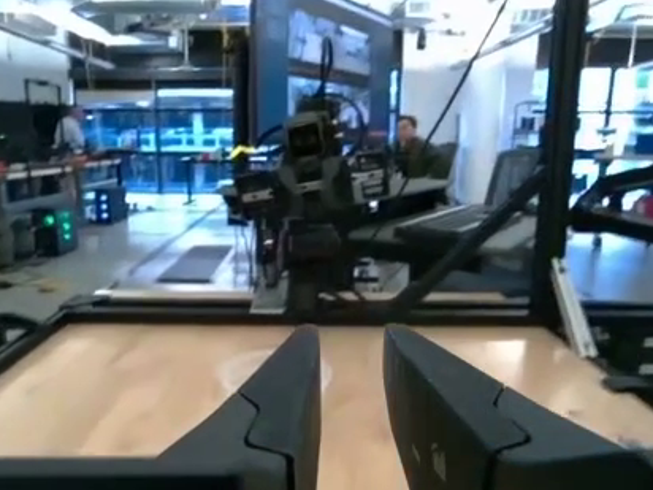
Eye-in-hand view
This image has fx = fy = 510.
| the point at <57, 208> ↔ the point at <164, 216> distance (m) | 1.14 |
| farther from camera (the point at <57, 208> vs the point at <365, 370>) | point at <57, 208> |
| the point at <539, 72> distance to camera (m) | 4.89 |
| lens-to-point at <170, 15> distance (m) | 5.17 |
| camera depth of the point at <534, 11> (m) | 4.76 |
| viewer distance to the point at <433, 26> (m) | 4.93 |
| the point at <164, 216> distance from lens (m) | 5.55 |
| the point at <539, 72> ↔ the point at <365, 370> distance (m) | 5.01 |
